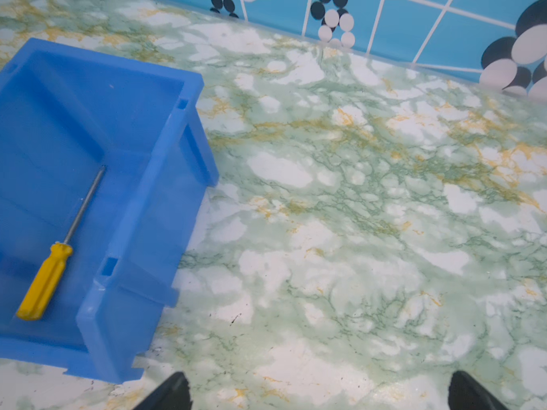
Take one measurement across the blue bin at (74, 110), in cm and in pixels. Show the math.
Physical size ≈ 24.0 cm
Opposite edges: (25, 360), (91, 51)
Size in pixels = √((91 - 25)² + (360 - 51)²) = 316 px
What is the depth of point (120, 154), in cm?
32.6
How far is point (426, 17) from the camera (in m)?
0.422
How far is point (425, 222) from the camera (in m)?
0.339
